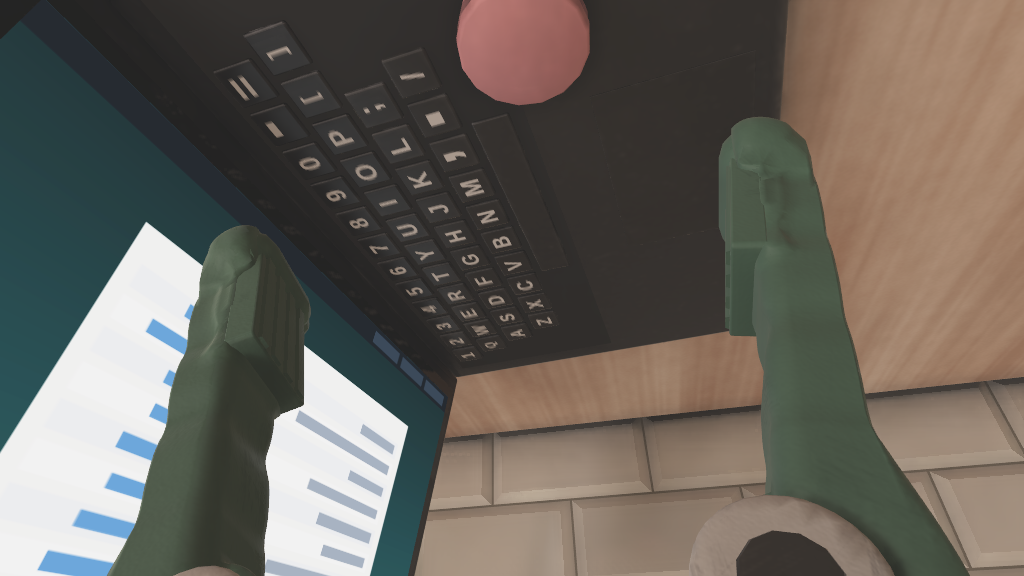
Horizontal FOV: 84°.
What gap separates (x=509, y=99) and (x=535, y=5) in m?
0.04

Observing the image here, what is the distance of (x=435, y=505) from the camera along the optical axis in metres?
0.55

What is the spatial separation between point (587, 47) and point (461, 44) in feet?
0.14

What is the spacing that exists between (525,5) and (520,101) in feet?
0.12

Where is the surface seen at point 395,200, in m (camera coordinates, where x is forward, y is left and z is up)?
(0.270, 0.055, 0.042)

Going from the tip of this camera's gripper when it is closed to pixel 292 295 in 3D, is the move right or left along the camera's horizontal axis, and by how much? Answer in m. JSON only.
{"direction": "left", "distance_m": 0.049}

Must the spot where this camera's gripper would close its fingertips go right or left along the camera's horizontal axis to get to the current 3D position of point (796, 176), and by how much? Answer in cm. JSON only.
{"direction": "right", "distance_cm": 5.7}

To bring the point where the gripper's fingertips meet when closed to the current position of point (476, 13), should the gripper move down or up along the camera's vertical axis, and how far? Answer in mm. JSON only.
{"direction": "up", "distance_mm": 71}

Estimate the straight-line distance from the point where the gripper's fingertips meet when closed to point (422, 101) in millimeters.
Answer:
113

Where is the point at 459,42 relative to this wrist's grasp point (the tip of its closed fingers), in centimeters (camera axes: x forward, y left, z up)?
(5.1, 1.3, 6.5)

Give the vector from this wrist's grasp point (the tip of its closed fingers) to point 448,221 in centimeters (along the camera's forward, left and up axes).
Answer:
(15.0, 2.8, 1.9)

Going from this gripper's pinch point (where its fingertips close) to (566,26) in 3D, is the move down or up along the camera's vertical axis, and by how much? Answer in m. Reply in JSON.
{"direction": "up", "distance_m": 0.068}

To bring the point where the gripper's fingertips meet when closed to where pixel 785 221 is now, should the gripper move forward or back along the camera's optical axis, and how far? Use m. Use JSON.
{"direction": "back", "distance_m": 0.038}

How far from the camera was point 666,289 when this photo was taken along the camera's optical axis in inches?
13.29

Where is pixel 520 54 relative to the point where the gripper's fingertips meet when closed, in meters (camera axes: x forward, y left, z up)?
(0.049, -0.007, 0.061)

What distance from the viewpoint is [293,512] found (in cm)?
26.0

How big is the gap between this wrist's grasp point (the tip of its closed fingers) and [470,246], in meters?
0.17

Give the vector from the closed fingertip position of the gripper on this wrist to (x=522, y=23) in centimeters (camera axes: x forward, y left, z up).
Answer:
(4.1, -0.7, 6.7)

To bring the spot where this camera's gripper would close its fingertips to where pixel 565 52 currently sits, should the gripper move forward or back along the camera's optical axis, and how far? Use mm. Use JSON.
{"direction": "forward", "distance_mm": 50}

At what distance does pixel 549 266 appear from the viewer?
31.5 cm
